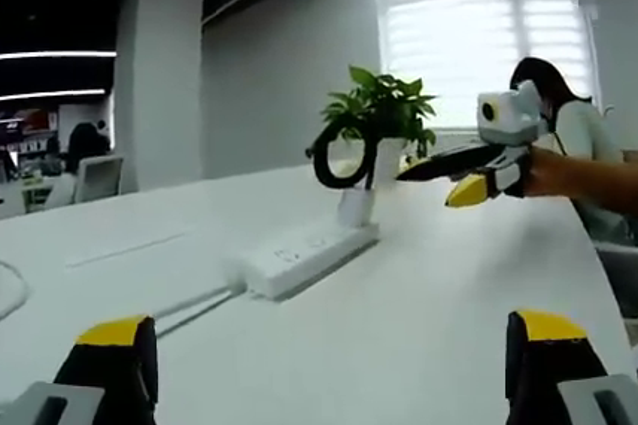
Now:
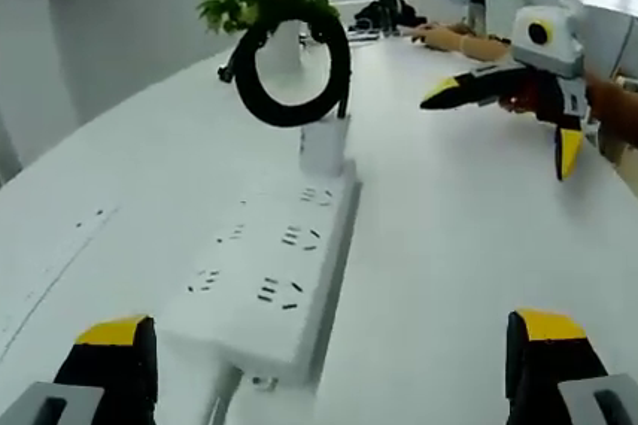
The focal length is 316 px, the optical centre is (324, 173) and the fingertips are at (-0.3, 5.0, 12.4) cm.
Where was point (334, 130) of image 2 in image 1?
[361, 196]
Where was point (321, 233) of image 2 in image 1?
[311, 250]
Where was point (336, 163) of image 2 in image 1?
[358, 219]
